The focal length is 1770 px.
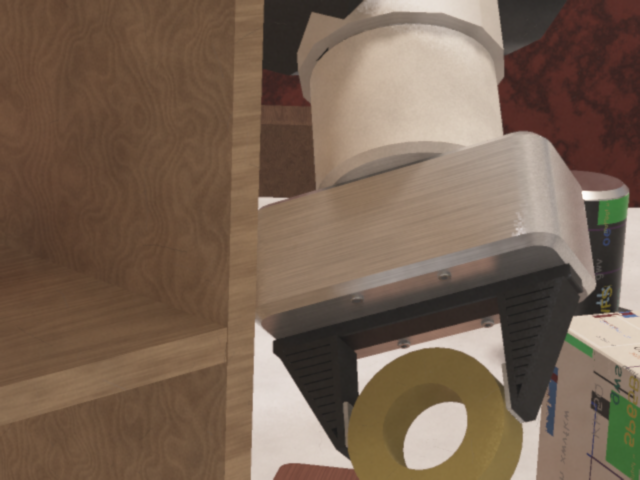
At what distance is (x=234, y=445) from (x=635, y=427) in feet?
0.698

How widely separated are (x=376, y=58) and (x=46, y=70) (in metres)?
0.125

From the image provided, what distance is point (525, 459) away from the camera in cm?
100.6

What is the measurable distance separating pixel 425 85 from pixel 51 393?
203mm

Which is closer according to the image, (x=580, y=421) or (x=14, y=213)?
(x=14, y=213)

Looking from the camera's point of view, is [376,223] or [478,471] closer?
[478,471]

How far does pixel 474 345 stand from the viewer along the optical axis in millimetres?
1197

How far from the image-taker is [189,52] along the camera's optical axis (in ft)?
1.860

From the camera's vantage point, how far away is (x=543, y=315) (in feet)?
2.031

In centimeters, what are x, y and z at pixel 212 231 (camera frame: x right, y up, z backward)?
(-3.5, 0.3, -57.3)

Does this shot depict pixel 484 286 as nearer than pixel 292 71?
Yes

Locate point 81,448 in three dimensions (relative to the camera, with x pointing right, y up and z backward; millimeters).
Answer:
(-87, -76, -646)

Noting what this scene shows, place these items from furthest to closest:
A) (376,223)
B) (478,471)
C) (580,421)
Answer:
(580,421)
(376,223)
(478,471)

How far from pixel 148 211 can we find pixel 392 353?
1.953ft

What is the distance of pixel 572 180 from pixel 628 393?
122 millimetres

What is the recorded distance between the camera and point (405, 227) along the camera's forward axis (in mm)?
635

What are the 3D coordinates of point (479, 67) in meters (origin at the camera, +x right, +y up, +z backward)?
(0.061, 0.066, -0.675)

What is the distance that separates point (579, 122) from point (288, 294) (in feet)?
11.139

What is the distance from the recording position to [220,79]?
558 millimetres

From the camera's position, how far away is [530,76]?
3892 millimetres

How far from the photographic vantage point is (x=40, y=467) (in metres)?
0.668

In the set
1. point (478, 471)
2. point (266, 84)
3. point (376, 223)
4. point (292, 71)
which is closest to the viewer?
point (478, 471)

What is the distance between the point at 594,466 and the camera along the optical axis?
765 mm
